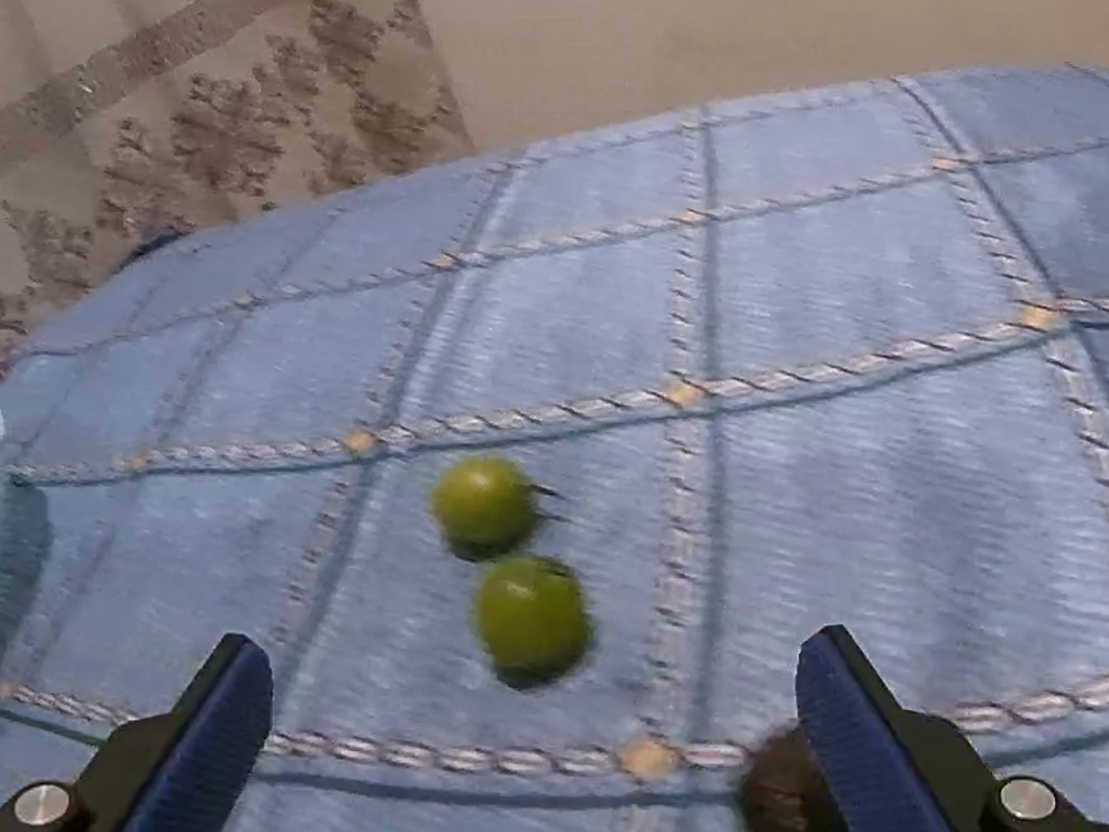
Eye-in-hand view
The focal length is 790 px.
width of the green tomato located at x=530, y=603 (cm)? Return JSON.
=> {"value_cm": 2.8}
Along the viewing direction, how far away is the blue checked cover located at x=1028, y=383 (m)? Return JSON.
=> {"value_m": 0.207}
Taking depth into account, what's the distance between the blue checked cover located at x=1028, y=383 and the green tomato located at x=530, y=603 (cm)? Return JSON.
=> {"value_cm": 16.3}
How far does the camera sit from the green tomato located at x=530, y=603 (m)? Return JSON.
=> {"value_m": 0.192}
